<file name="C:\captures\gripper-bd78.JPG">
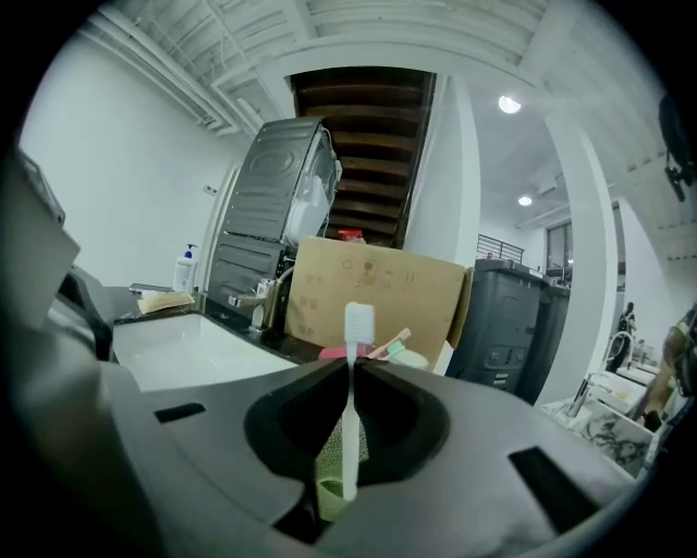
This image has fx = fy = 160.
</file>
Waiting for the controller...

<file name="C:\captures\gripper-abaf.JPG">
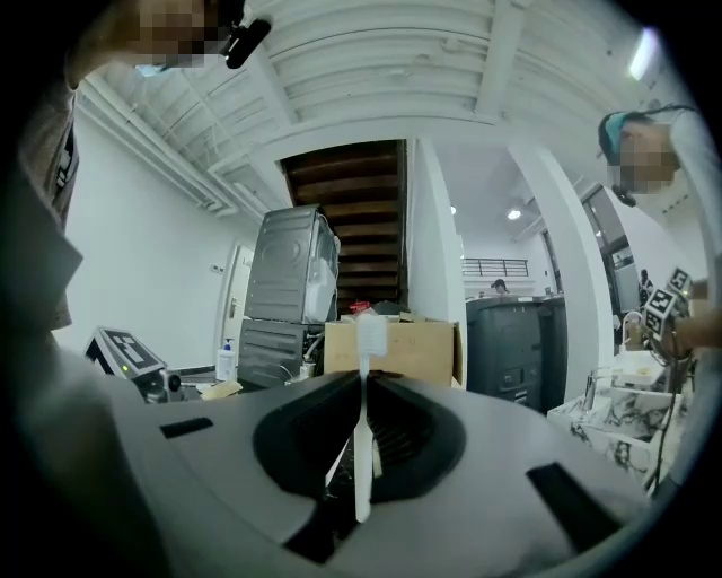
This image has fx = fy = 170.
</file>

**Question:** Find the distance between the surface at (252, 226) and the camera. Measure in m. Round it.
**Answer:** ~2.58 m

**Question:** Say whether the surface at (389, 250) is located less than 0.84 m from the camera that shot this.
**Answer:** no

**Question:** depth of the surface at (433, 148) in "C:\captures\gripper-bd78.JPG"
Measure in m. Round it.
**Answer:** ~1.18 m

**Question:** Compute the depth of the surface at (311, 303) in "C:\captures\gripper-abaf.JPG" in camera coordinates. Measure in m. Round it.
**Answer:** ~1.01 m

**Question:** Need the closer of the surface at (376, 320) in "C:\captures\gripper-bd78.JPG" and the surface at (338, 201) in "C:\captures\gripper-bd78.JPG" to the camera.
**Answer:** the surface at (376, 320) in "C:\captures\gripper-bd78.JPG"

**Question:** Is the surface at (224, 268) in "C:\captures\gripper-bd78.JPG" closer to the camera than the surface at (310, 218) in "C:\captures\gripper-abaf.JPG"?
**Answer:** yes

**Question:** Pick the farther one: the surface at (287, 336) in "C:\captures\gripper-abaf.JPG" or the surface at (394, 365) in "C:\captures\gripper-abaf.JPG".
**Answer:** the surface at (287, 336) in "C:\captures\gripper-abaf.JPG"

